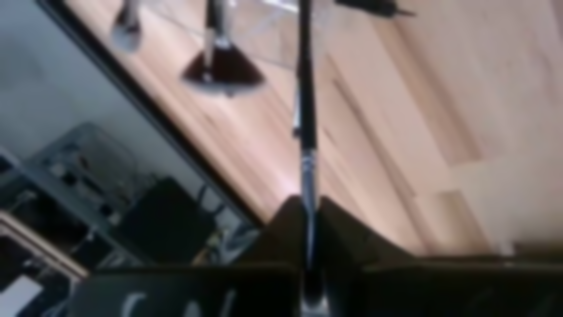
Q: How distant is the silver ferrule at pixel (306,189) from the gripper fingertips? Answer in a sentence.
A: It's 0.7 in.
